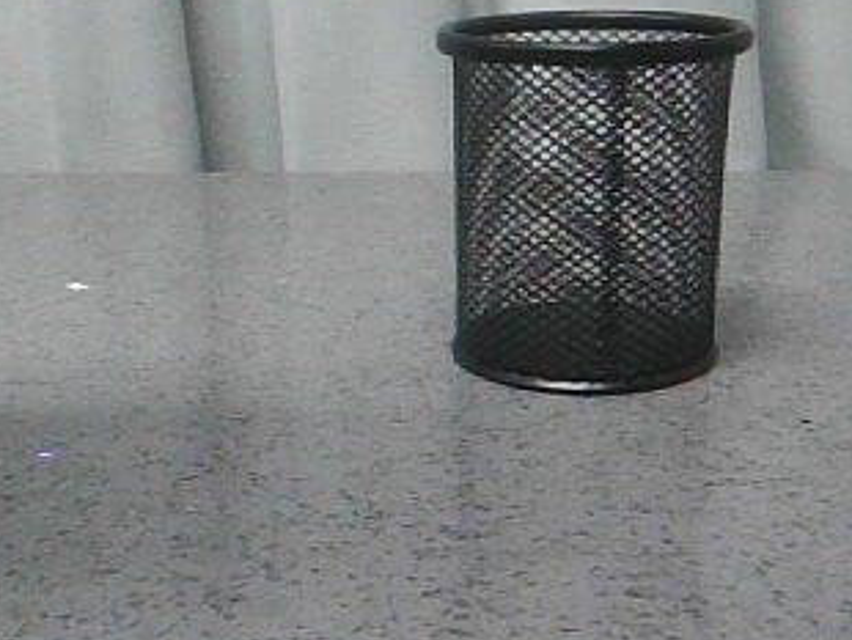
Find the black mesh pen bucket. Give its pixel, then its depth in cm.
(603, 278), 37.1 cm
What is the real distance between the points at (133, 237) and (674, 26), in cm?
28.4
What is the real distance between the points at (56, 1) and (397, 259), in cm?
20.1
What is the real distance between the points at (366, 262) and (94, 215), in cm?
13.8
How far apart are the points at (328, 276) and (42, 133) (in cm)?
16.8
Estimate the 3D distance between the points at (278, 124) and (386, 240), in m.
0.083
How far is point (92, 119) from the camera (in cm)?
66.2
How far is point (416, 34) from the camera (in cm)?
64.9
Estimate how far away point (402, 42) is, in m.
0.649
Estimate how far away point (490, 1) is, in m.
0.697
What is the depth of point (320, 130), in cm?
66.3
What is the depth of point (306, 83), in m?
0.655
